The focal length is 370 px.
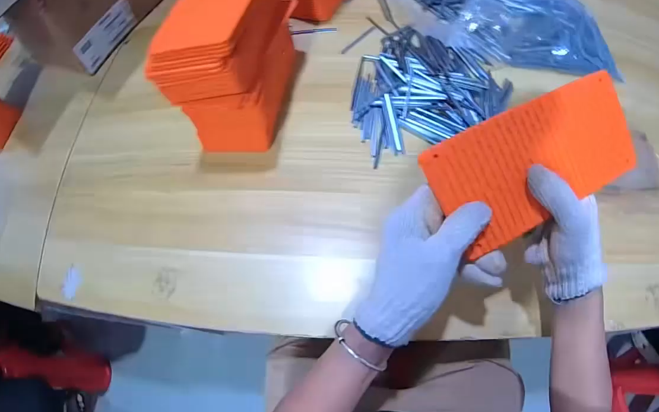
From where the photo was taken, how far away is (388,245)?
27.3 cm

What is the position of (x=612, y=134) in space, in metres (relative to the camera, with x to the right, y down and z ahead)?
(0.243, -0.071, 0.249)

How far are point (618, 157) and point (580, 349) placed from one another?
189 millimetres

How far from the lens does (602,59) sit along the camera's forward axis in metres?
0.488

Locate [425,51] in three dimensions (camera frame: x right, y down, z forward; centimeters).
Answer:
(13.8, -24.4, 52.5)

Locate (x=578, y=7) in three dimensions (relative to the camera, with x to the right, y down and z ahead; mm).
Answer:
(447, -407, 513)

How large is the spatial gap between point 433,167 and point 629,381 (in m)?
1.069

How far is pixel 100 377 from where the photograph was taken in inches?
41.22

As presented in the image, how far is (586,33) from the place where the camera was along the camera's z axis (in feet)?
1.636

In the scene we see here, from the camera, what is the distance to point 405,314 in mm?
257

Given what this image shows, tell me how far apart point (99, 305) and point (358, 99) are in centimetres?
47.8

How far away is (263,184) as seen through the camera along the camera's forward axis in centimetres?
44.9

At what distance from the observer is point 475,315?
0.377 metres

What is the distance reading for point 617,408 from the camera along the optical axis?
720 millimetres

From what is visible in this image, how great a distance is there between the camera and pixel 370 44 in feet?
1.773

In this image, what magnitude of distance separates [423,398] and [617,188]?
1.389 ft
